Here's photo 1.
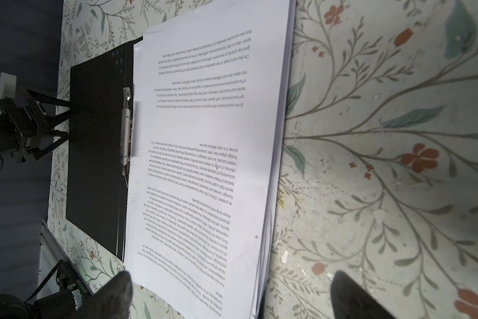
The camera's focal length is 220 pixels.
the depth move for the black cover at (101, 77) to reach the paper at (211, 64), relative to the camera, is closer
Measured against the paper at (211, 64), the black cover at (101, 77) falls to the left in the image.
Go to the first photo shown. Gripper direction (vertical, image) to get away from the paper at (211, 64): down.
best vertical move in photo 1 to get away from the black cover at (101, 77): down
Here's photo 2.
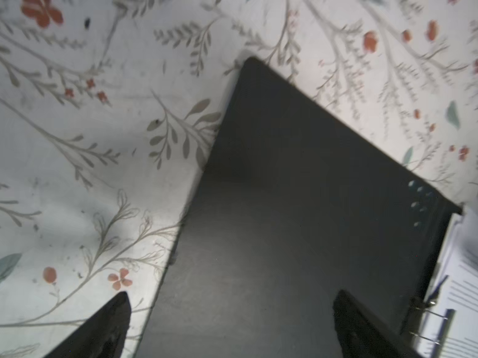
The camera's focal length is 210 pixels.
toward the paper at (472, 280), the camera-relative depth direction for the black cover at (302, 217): farther
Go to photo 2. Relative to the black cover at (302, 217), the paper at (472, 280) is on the right in the image.
